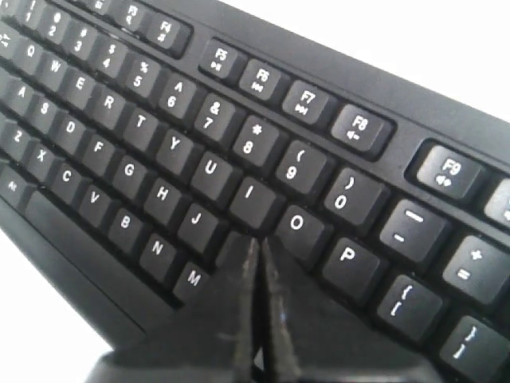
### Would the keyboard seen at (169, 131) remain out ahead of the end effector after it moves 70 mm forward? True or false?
False

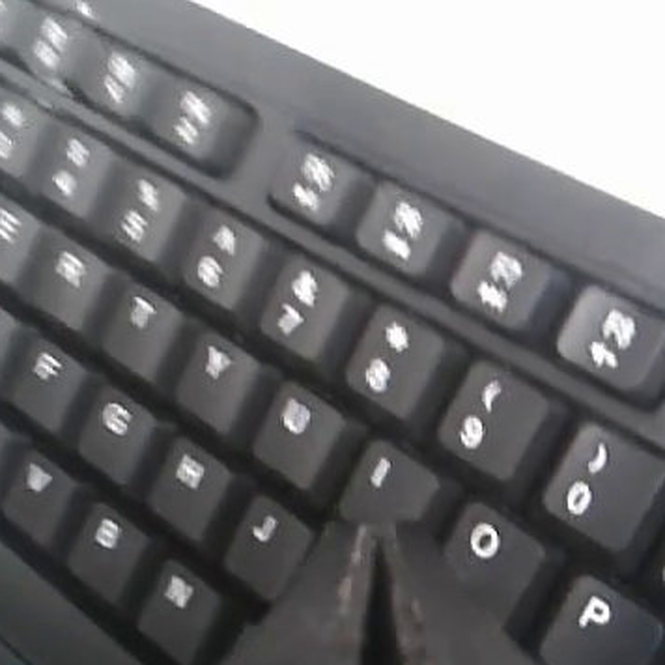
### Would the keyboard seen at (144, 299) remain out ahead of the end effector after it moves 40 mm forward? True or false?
True

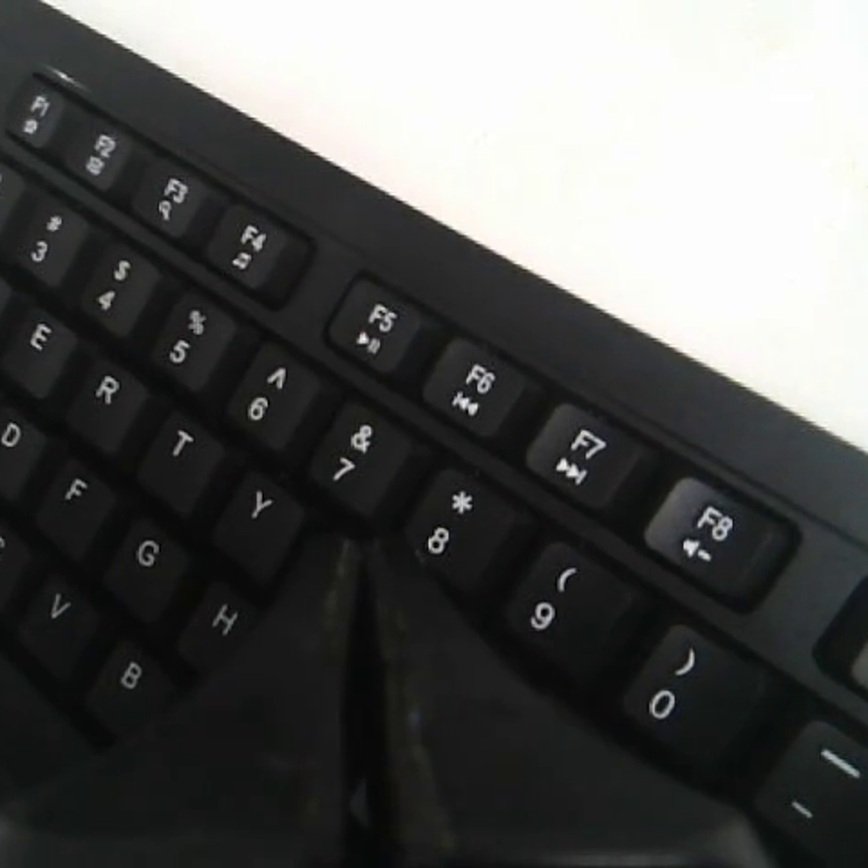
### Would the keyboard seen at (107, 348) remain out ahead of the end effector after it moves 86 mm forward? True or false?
False

